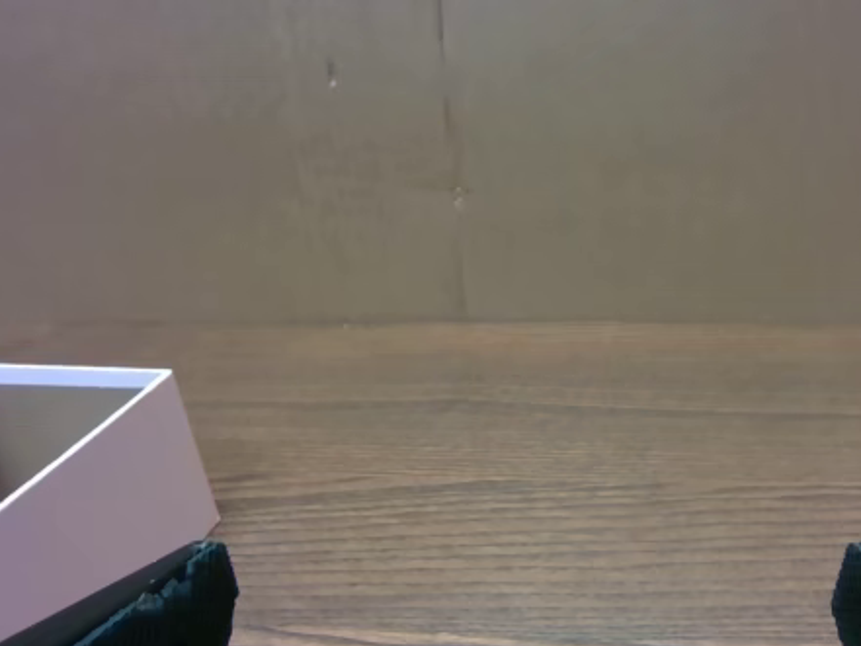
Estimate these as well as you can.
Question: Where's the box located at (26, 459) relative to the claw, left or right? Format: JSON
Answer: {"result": "left"}

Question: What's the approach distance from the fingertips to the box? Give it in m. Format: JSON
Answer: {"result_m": 0.247}

